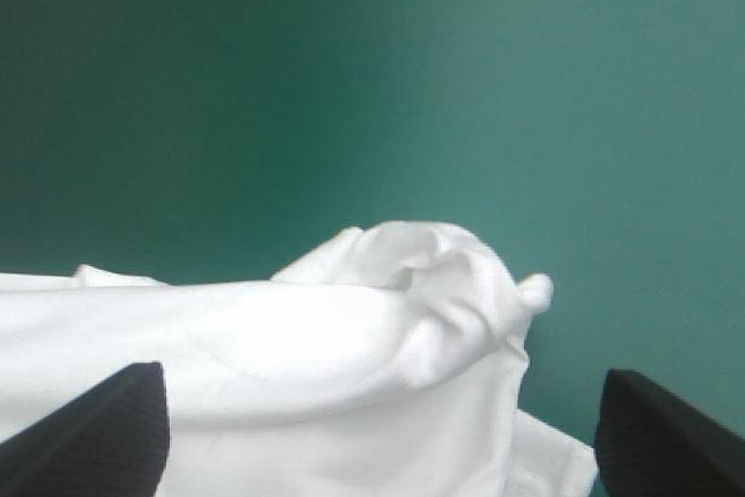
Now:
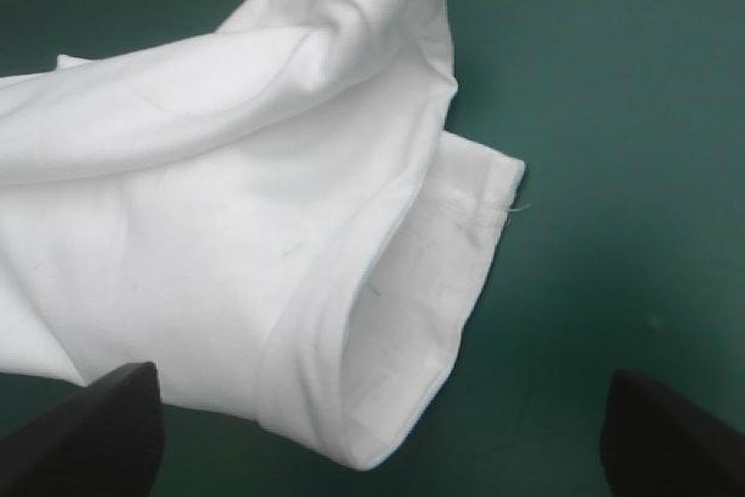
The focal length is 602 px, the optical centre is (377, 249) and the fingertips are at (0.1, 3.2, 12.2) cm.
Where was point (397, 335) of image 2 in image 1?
out of view
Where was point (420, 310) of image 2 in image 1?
out of view
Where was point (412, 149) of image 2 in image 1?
[493, 433]
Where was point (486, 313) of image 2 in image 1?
out of view
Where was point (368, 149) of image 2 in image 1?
[447, 429]
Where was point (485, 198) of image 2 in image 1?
[564, 490]
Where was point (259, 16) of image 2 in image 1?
[331, 270]
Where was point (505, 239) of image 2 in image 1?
out of view
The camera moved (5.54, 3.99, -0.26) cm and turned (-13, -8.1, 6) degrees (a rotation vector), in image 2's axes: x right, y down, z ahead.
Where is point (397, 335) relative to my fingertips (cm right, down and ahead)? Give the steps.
Match in image 1: out of view, so can't triangulate
Depth by eye ≈ 20.1 cm
Right of the camera = (x - centre x) × depth / focal length = (397 - 377) × 20.1 / 602 = 0.7 cm
Down from the camera = (y - centre y) × depth / focal length = (335 - 249) × 20.1 / 602 = 2.9 cm
Offset = (right, down, depth) - fingertips = (0.7, 2.9, 20.1) - (0.1, 3.2, 12.2) = (0.6, -0.3, 7.9) cm
Between the fingers? no
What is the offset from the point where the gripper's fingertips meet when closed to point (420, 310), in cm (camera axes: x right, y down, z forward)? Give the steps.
Match in image 1: out of view, so can't triangulate
Depth by eye ≈ 20.0 cm
Right of the camera = (x - centre x) × depth / focal length = (420 - 377) × 20.0 / 602 = 1.4 cm
Down from the camera = (y - centre y) × depth / focal length = (310 - 249) × 20.0 / 602 = 2.0 cm
Offset = (right, down, depth) - fingertips = (1.4, 2.0, 20.0) - (0.1, 3.2, 12.2) = (1.3, -1.2, 7.8) cm
Between the fingers? no
